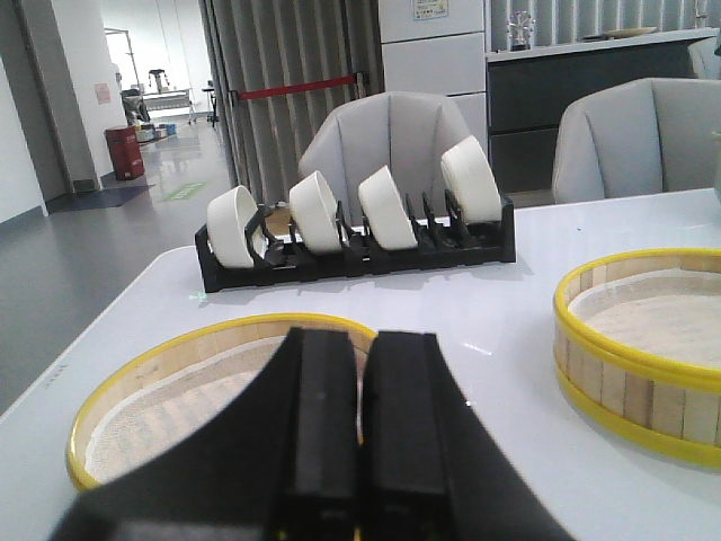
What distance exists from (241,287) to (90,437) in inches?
14.08

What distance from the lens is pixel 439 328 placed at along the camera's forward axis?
562 mm

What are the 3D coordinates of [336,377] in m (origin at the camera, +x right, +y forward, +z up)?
(-0.004, 0.097, -0.023)

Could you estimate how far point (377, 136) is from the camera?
160.2cm

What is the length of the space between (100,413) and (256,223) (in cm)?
40.3

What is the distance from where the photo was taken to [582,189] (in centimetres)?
100.0

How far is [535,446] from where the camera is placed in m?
0.385

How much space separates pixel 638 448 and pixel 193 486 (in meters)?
0.385

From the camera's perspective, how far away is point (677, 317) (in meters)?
0.470

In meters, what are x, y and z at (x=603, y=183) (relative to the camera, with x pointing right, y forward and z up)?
(0.459, 1.056, 0.119)

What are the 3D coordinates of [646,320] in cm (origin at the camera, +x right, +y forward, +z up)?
(24.0, 46.9, -6.3)

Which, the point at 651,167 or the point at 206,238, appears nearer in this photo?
the point at 206,238

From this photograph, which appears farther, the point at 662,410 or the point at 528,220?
the point at 528,220

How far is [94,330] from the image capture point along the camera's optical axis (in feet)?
2.105

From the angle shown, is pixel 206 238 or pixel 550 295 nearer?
pixel 550 295

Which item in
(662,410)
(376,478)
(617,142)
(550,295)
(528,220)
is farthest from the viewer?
(617,142)

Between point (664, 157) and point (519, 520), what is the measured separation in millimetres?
1190

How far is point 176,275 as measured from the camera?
0.789m

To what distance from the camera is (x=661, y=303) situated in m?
0.494

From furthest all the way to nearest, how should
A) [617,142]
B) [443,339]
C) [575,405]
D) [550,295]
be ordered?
[617,142]
[550,295]
[443,339]
[575,405]

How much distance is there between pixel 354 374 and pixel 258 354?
394 mm

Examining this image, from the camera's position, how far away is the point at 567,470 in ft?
1.187

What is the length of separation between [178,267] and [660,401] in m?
0.658
